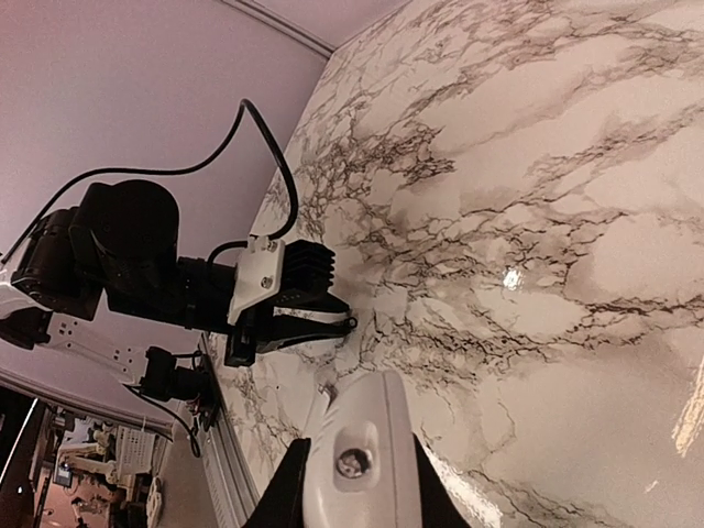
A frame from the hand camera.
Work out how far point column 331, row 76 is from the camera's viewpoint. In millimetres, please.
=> About 694 millimetres
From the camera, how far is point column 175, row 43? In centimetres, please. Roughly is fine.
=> About 69 centimetres
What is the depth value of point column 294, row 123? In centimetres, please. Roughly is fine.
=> About 84 centimetres
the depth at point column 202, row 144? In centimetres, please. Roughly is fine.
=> About 77 centimetres
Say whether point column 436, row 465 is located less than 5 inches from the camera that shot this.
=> Nope
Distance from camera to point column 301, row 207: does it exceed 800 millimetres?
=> Nope
